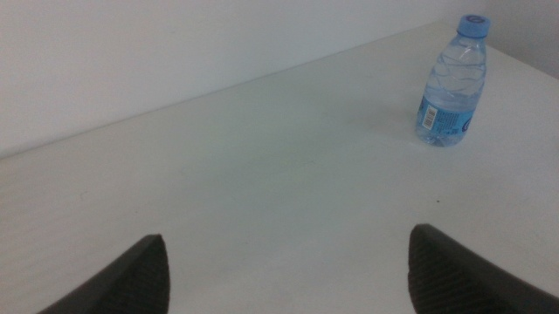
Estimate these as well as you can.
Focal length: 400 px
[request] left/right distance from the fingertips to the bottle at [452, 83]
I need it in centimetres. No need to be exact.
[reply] 20 centimetres to the right
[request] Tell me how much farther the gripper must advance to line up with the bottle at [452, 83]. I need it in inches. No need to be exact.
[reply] 14 inches
